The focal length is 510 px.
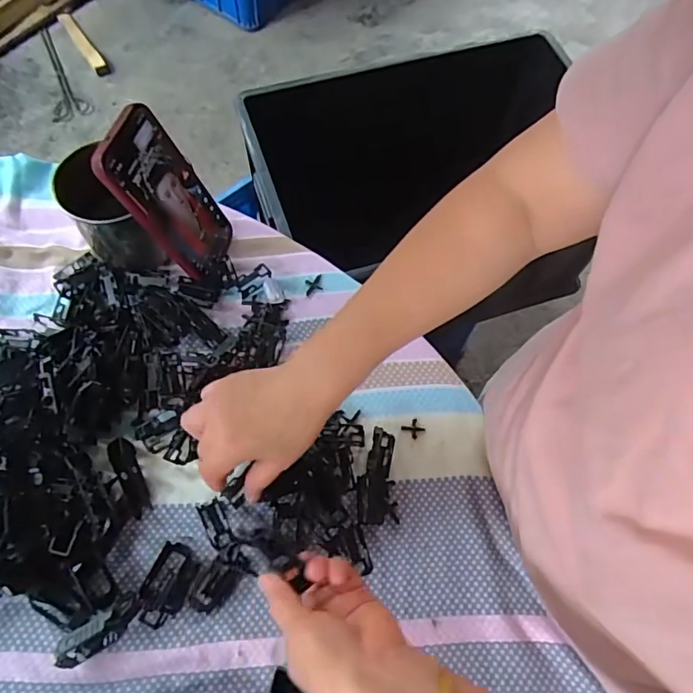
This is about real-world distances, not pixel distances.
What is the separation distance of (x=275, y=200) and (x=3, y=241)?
36.5 centimetres

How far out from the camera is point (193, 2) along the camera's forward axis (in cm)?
207.5

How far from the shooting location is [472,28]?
2051 millimetres

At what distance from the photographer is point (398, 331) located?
37.2 centimetres

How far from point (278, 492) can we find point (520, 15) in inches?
94.31

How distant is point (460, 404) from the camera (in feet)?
1.56

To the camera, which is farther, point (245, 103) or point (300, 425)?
point (245, 103)

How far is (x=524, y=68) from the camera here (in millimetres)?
1015

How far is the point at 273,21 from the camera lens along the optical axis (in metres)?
2.03

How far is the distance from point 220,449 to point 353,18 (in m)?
2.15

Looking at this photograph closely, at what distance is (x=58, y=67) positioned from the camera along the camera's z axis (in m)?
1.89

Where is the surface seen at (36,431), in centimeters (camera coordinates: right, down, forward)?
(-25.5, 7.0, 42.1)

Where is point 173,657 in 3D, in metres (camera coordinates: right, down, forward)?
(-0.129, 0.231, 0.381)

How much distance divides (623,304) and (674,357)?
0.05 metres

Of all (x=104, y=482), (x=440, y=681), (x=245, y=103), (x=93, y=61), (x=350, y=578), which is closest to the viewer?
(x=440, y=681)

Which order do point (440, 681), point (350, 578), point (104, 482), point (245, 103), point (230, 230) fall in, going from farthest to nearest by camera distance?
1. point (245, 103)
2. point (230, 230)
3. point (104, 482)
4. point (350, 578)
5. point (440, 681)

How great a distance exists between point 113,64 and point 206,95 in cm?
40.4

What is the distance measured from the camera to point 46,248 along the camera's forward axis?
1.707ft

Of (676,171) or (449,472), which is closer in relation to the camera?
(676,171)

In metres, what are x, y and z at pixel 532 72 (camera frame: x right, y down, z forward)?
(0.370, -0.546, 1.023)

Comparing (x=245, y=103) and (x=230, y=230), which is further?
(x=245, y=103)

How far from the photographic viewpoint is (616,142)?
9.81 inches

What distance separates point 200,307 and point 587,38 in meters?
2.23
